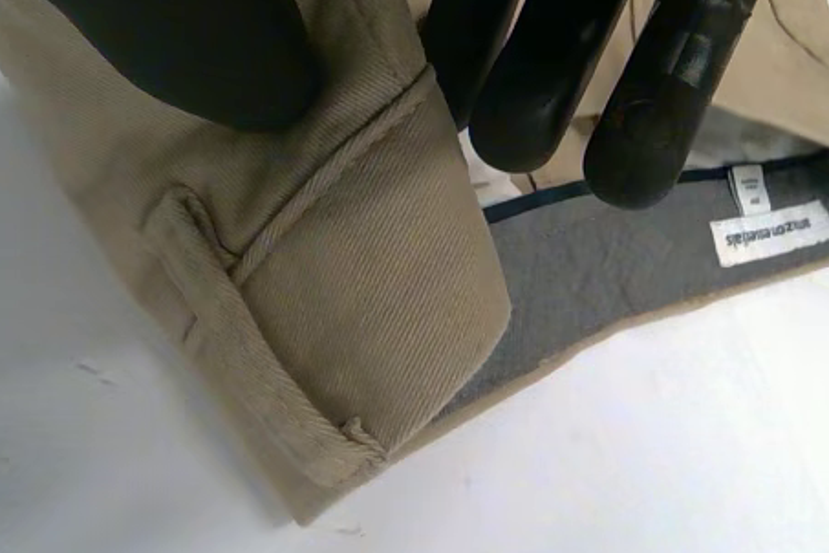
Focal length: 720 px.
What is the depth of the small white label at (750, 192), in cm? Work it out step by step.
Actual span: about 1.8 cm
Edges: (744, 166), (755, 212)
Span in pixels = sqrt((755 - 744)^2 + (212 - 166)^2) = 47 px
Distance from the camera = focal length * actual span / span in pixels = 720 * 1.8 / 47 = 27.6 cm
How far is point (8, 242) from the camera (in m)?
0.135
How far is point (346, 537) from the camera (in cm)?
15.1
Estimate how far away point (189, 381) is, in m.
0.145
